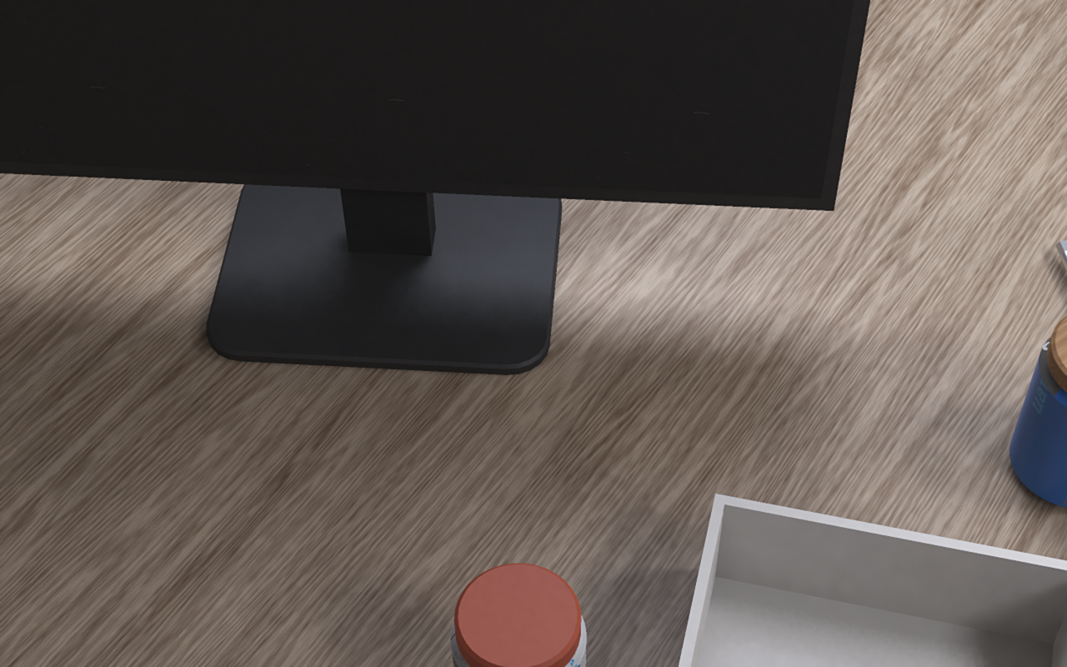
[request] what depth is the monitor @ (422, 134) at
Round it.
[reply] 41 inches.
[request] I'd like the distance from the camera to pixel (924, 368). Round it.
[reply] 42 inches.
[request] Estimate the distance from the camera to pixel (382, 74). Round it.
[reply] 39 inches.
[request] Next, the distance between pixel (442, 42) and the monitor @ (422, 134). Round it.
[reply] 3 inches.
